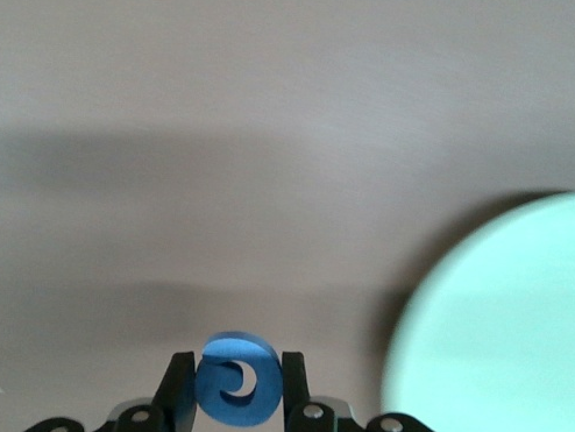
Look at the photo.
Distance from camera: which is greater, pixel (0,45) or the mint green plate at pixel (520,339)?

The mint green plate at pixel (520,339)

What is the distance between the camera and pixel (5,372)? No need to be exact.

Roughly 23 centimetres

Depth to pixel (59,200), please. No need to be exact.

Roughly 22 centimetres

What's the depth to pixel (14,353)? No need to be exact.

Roughly 23 centimetres

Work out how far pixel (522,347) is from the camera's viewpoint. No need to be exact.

Roughly 25 centimetres

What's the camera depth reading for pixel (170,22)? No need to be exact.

Roughly 21 centimetres

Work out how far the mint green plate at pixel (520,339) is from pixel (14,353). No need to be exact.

Roughly 27 centimetres

